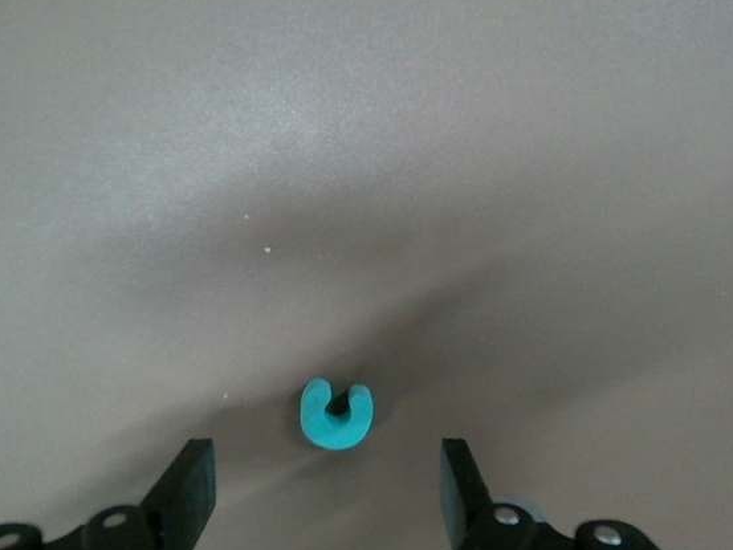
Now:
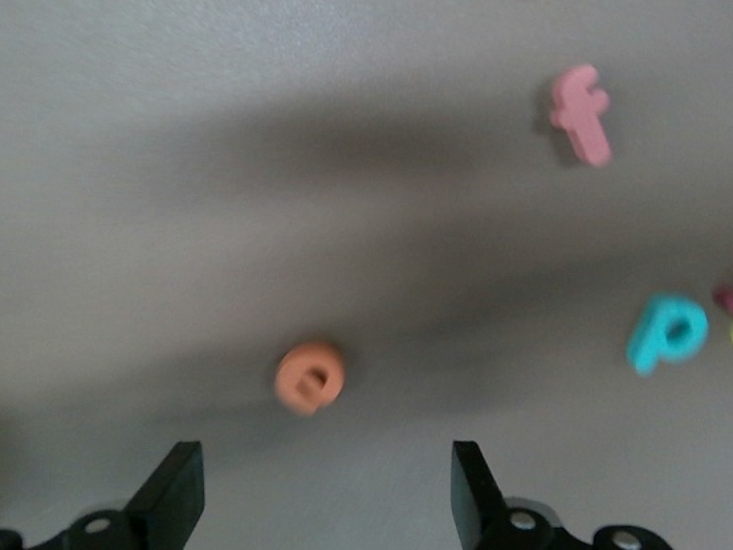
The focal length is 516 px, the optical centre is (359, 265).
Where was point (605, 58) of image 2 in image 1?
out of view
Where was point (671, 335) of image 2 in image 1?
out of view
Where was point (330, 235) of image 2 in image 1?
[638, 501]
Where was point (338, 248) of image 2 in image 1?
[647, 511]
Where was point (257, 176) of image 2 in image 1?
[571, 466]
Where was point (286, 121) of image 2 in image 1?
[591, 414]
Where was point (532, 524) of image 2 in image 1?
on the gripper
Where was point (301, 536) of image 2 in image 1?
out of view
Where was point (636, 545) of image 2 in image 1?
on the gripper
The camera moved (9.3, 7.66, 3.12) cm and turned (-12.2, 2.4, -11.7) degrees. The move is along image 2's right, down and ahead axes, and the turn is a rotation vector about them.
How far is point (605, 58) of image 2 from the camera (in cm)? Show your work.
Same point in image 1: out of view, so can't triangulate
Depth ≈ 17.0 cm
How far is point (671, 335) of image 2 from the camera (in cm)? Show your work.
Same point in image 1: out of view, so can't triangulate
Depth ≈ 20.7 cm
